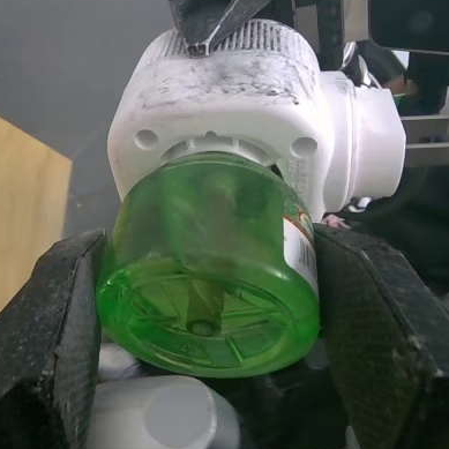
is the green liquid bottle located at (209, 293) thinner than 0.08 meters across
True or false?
true
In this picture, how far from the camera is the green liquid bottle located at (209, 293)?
8.1 centimeters
